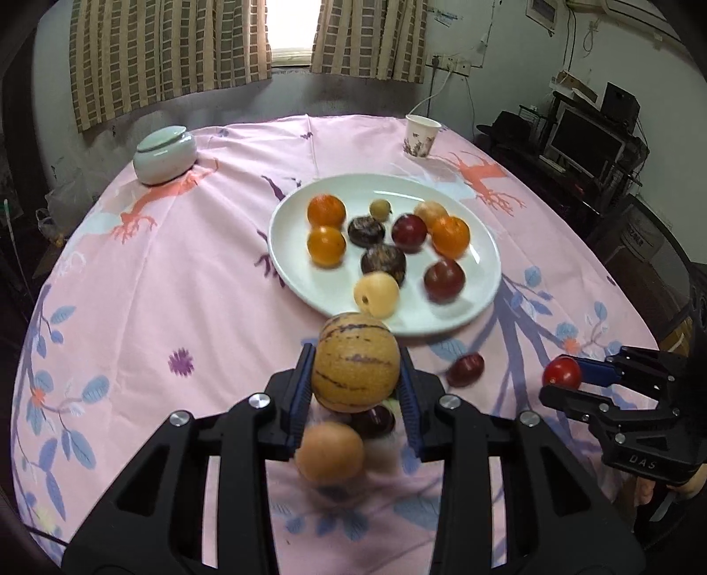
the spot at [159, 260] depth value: 10 inches.
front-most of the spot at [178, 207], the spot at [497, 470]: The spot at [497, 470].
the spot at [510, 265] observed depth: 12 inches.
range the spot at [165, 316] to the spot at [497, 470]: 13 inches.
